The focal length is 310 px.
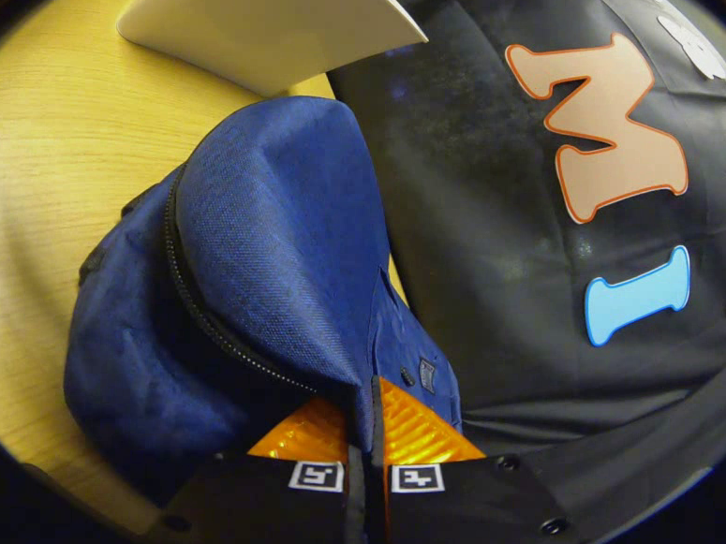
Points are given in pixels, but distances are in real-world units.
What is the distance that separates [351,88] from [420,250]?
0.388 m

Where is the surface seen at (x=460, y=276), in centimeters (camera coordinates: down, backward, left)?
(1.1, -51.8, -17.4)

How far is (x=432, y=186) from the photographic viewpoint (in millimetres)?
489

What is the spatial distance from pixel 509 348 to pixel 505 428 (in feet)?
0.909

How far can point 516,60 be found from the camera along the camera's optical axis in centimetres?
34.9

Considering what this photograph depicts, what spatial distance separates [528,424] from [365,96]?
900 millimetres

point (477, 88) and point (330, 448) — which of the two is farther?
point (477, 88)

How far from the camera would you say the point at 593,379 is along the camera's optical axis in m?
0.482

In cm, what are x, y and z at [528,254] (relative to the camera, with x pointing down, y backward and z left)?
(-3.1, -46.4, -28.7)

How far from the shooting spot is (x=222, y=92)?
0.579ft

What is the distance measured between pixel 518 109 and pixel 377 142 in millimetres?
269

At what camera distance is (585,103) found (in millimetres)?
323

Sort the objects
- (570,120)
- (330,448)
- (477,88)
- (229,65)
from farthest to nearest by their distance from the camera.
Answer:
(477,88), (570,120), (229,65), (330,448)

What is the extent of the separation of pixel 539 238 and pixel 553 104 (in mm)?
271

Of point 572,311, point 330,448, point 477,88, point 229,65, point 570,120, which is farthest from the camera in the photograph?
point 572,311

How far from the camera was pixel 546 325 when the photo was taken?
0.491 metres

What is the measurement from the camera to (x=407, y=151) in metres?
0.489

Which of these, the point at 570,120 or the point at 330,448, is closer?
the point at 330,448

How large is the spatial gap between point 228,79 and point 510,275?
51.9cm

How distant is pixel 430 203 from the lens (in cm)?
49.8

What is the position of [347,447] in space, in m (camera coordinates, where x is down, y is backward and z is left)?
(0.064, -0.081, 0.005)

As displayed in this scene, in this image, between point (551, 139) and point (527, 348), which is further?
point (527, 348)

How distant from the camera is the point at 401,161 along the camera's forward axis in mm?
498
